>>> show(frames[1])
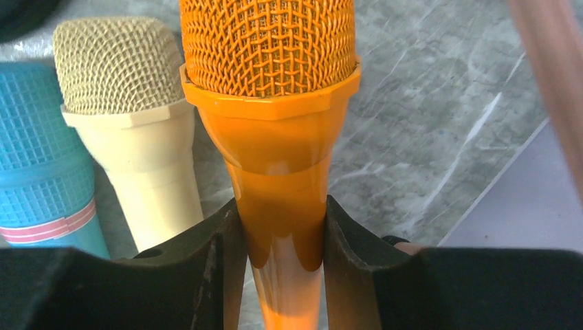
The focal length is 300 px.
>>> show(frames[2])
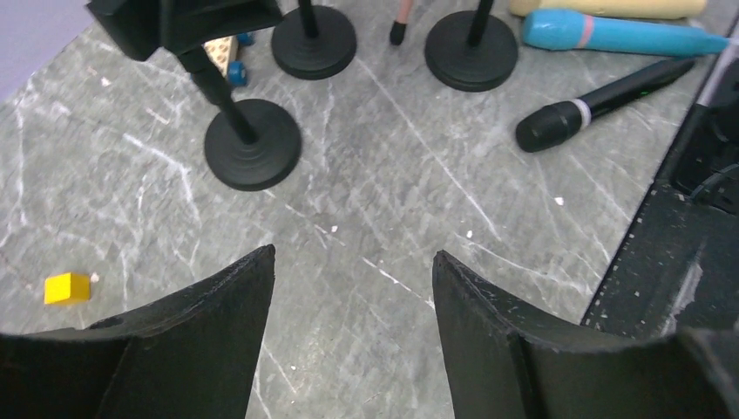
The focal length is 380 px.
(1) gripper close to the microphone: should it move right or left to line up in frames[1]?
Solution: Left
